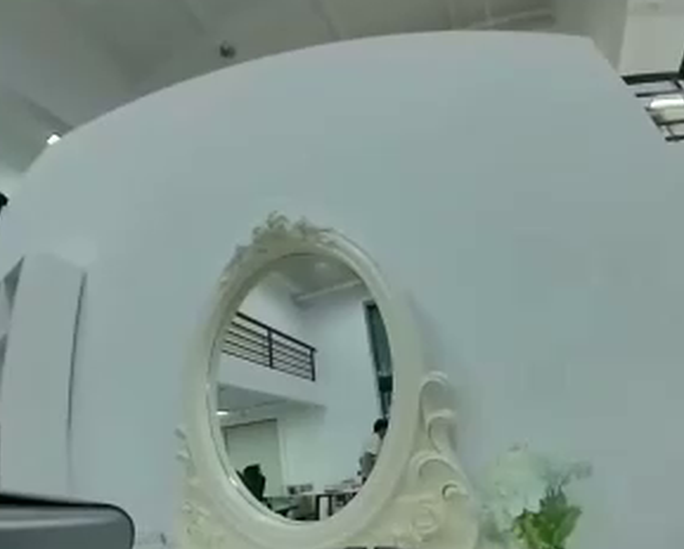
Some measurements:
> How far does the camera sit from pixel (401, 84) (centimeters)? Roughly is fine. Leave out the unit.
99
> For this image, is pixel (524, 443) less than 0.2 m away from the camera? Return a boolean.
false
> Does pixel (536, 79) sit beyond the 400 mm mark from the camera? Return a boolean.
true
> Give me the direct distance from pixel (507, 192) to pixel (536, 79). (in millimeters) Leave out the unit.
395
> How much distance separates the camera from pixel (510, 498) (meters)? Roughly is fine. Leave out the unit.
0.34
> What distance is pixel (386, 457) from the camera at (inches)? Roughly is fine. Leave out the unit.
21
